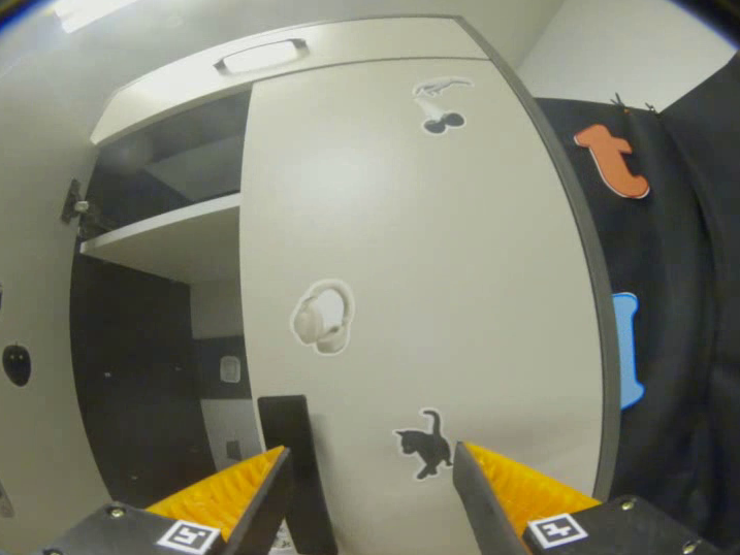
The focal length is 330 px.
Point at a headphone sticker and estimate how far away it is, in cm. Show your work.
Location: (323, 312)
Edges: (293, 311), (350, 321)
Size in the image = √((350 - 293)² + (321 - 311)²) = 58 px
True size ≈ 3.8 cm
Distance = focal length · true size / size in the image = 330 · 3.8 / 58 = 21.6 cm
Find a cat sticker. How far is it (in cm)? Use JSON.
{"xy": [420, 443], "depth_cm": 20.2}
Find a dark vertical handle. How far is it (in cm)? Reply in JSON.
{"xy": [282, 410], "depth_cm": 17.2}
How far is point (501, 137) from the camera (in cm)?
22.3
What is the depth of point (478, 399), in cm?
20.3
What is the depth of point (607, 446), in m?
0.190
